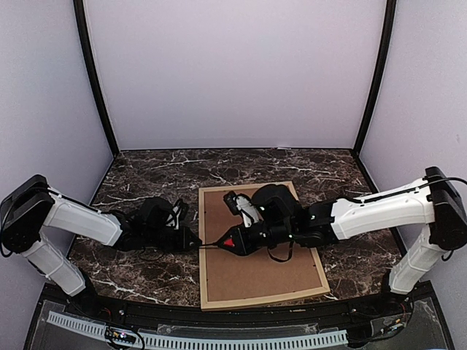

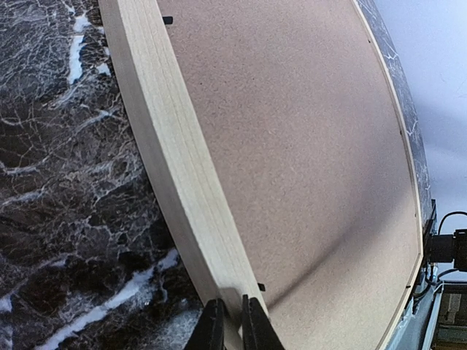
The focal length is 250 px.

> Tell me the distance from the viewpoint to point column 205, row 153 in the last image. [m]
0.09 m
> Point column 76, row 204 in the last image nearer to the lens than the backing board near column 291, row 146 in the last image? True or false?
True
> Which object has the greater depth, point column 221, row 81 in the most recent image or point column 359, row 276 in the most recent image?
Point column 359, row 276 in the most recent image
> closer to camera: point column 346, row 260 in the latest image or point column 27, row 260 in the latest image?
Point column 27, row 260 in the latest image
